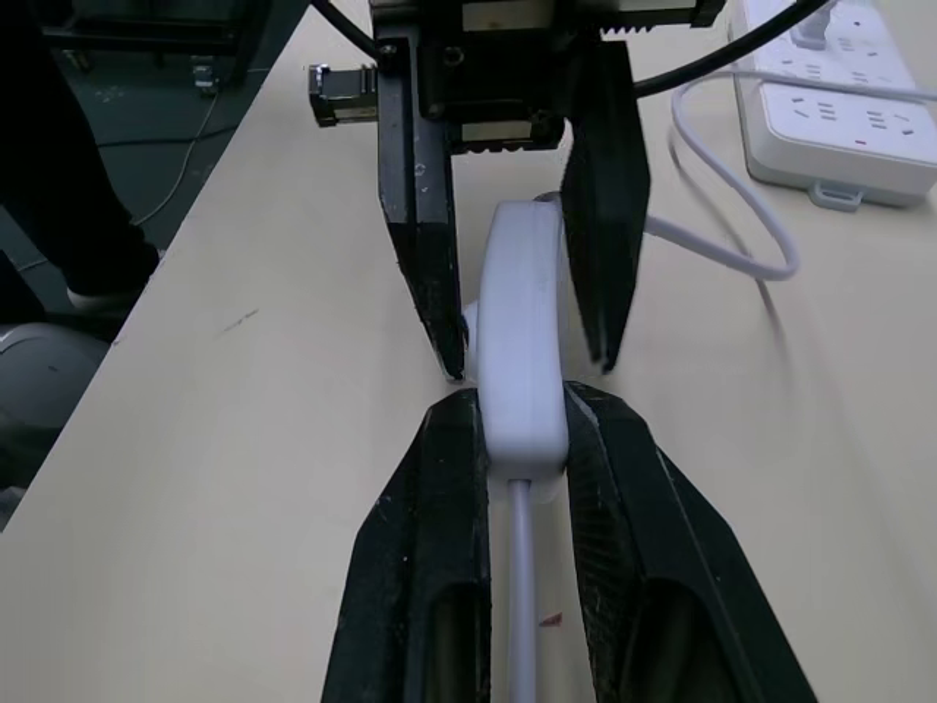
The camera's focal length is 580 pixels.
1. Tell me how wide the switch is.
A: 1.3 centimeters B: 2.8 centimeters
A
